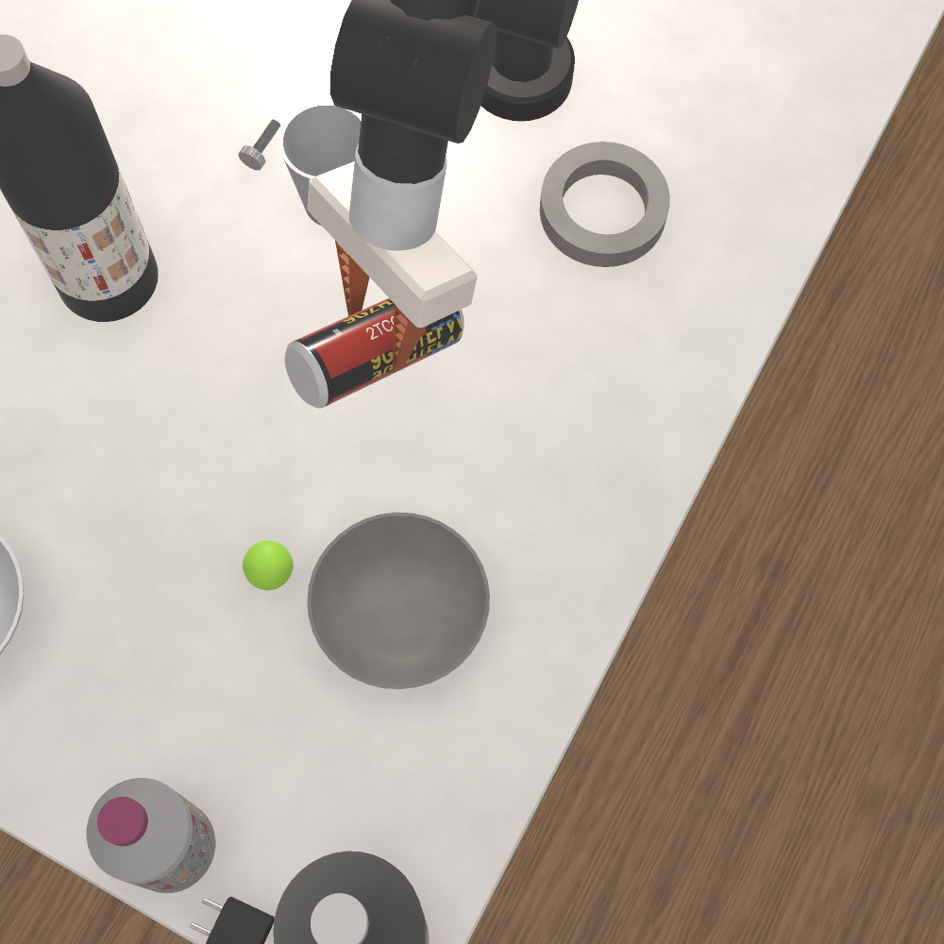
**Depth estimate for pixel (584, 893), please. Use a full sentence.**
In this image, the depth of pixel (584, 893) is roughly 1693 millimetres.

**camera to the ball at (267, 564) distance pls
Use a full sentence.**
The camera is separated from the ball at (267, 564) by 1090 millimetres.

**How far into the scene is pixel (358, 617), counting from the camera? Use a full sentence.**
The distance from the camera to pixel (358, 617) is 1112 millimetres.

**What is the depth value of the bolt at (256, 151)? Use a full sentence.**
The bolt at (256, 151) has a depth from the camera of 1240 millimetres.

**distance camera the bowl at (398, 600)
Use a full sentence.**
The distance from the camera to the bowl at (398, 600) is 1117 millimetres.

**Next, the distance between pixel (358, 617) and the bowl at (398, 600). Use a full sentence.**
The straight-line distance between pixel (358, 617) and the bowl at (398, 600) is 35 millimetres.

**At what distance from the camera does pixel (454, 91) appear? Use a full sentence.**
The camera is separated from pixel (454, 91) by 813 millimetres.

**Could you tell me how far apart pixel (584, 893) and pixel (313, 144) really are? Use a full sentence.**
As the crow flies, pixel (584, 893) to pixel (313, 144) is 972 millimetres.

